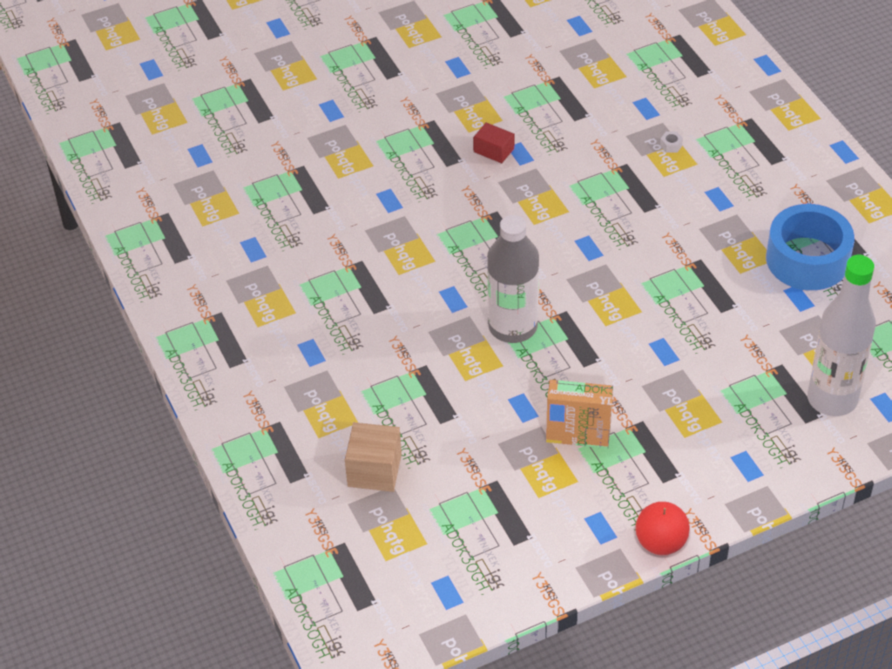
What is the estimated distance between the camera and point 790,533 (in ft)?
9.586

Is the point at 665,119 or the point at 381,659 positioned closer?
the point at 381,659

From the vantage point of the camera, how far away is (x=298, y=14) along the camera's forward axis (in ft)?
8.903

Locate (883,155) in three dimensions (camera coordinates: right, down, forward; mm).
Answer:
(795, -325, 3446)

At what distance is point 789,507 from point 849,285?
0.263 m

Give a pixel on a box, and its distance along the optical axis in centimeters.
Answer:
(578,414), 216.0 centimeters

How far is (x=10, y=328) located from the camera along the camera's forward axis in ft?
10.599

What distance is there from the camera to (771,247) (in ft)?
7.710

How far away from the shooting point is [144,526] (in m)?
2.961

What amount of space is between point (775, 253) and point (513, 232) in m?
0.365

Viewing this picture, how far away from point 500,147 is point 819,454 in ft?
1.978

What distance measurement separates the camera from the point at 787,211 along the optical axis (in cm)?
237.3

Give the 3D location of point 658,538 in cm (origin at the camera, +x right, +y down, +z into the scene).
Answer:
(23.2, 22.3, 206.8)

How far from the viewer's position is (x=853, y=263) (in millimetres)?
2069

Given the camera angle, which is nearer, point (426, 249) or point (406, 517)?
point (406, 517)

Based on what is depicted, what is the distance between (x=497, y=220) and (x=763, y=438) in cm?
46.7

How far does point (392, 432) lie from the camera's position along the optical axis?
2.158 metres

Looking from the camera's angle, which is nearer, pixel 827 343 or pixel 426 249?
pixel 827 343
